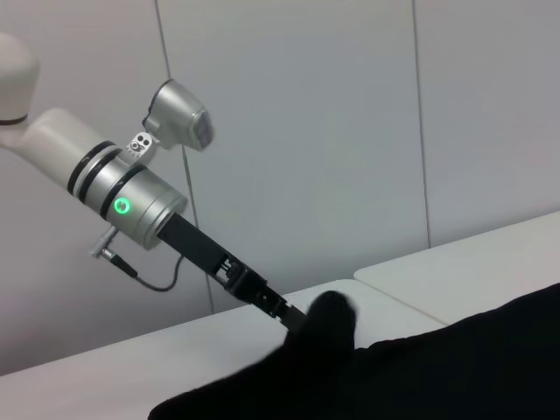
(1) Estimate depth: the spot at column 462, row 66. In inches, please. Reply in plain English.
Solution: Estimated at 35.2in.
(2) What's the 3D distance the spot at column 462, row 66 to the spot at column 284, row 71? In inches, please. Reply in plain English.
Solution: About 12.3in apart.
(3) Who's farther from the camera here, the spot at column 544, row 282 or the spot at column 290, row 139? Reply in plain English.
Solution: The spot at column 290, row 139, by depth.
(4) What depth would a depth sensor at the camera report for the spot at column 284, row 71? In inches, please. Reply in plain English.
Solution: 31.7in, roughly.
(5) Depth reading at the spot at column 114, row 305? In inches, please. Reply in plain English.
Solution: It's roughly 31.4in from the lens.
